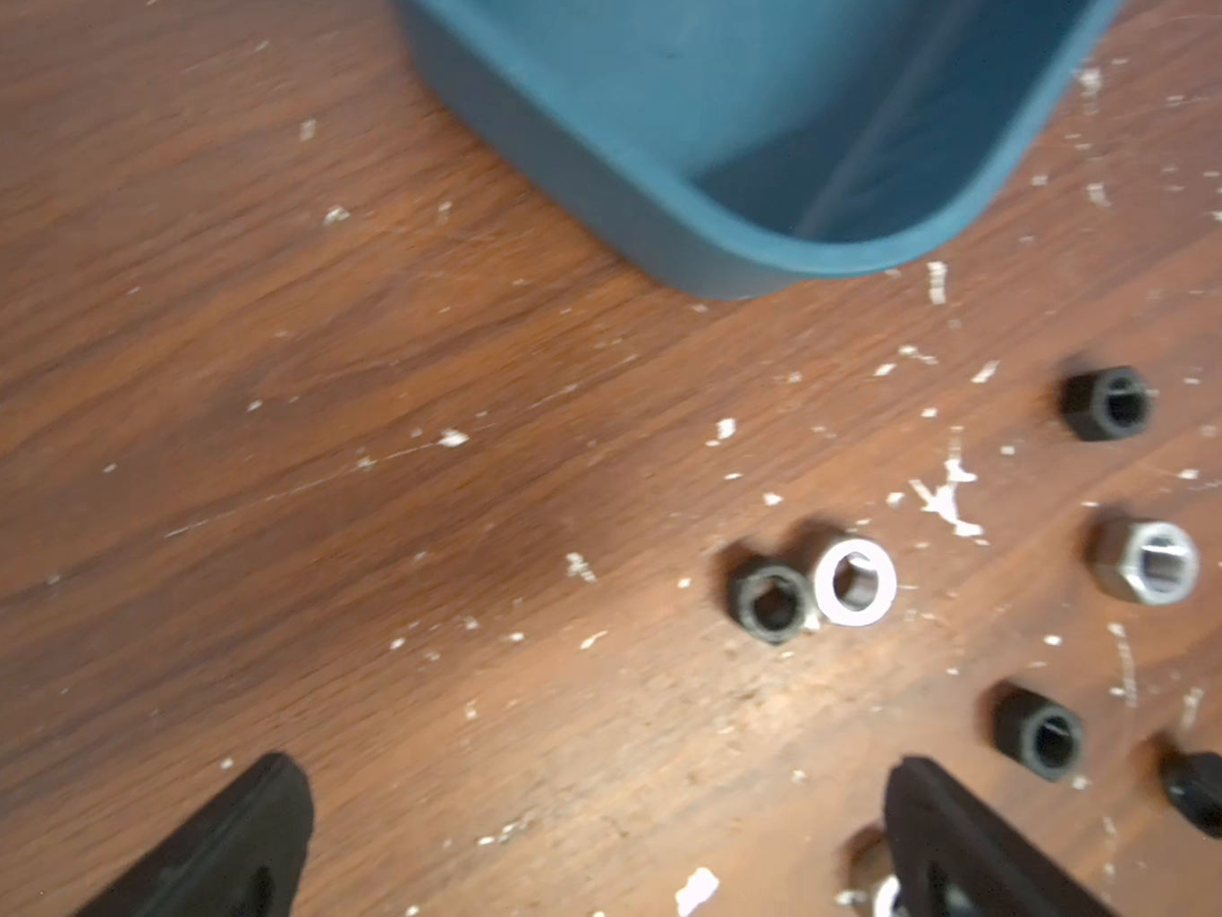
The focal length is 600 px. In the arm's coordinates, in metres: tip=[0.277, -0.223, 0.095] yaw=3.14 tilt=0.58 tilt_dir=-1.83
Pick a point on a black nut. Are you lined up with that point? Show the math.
Black nut: pixel (1103, 404)
Where the gripper would land: (546, 643)
Error right in the picture: about 0.171 m
Error up in the picture: about 0.064 m
Picture right, in the arm's axes = (cos(yaw), sin(yaw)) = (cos(3.14), sin(3.14)) = (-1.000, 0.002)
Picture up, in the arm's axes = (-sin(yaw), cos(yaw)) = (-0.002, -1.000)
Move = error right * picture right + error up * picture up = 0.171 * (-1.000, 0.002) + 0.064 * (-0.002, -1.000) = (-0.171, -0.064) m
Target = tip + move = (0.277, -0.223) + (-0.171, -0.064) = (0.106, -0.287) m
Distance to move = sqrt((-0.171)^2 + (-0.064)^2) = 0.183 m
Lined up (within 0.02 m)? 0.183 >= 0.02, so no
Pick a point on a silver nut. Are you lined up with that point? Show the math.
Silver nut: pixel (1145, 556)
Where the gripper would land: (546, 643)
Error right in the picture: about 0.193 m
Error up in the picture: about 0.019 m
Picture right, in the arm's axes = (cos(yaw), sin(yaw)) = (cos(3.14), sin(3.14)) = (-1.000, 0.002)
Picture up, in the arm's axes = (-sin(yaw), cos(yaw)) = (-0.002, -1.000)
Move = error right * picture right + error up * picture up = 0.193 * (-1.000, 0.002) + 0.019 * (-0.002, -1.000) = (-0.193, -0.019) m
Target = tip + move = (0.277, -0.223) + (-0.193, -0.019) = (0.084, -0.242) m
Distance to move = sqrt((-0.193)^2 + (-0.019)^2) = 0.194 m
Lined up (within 0.02 m)? 0.194 >= 0.02, so no
